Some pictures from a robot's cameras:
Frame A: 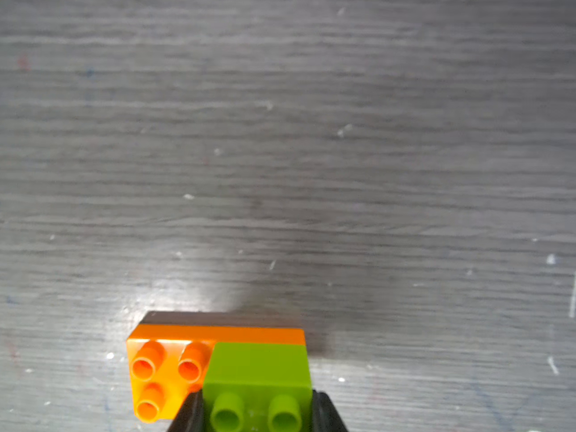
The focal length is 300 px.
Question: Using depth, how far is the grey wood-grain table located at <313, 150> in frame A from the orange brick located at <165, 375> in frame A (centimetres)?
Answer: 9

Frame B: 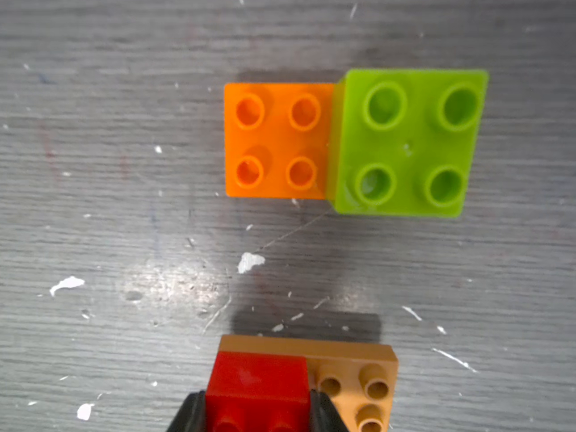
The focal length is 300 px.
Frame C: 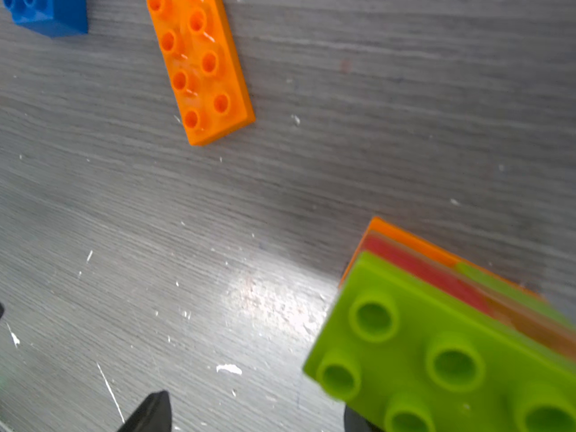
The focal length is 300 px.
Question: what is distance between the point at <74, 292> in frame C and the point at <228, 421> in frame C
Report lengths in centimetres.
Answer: 13

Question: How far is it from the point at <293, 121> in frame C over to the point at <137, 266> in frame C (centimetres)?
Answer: 12

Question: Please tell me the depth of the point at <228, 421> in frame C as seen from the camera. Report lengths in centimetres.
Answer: 17

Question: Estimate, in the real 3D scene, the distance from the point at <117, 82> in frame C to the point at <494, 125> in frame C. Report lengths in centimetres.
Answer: 17

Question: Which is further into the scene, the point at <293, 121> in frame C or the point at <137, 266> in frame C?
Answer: point at <137, 266> in frame C

